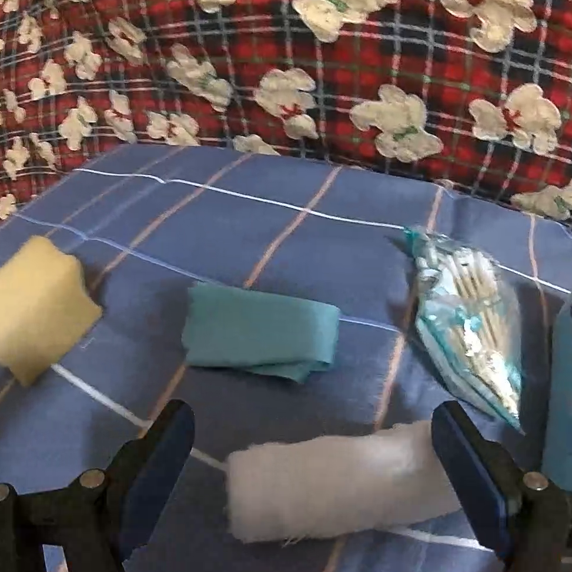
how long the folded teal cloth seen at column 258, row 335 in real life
7.3 cm.
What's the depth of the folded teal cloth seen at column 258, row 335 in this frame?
16.2 cm.
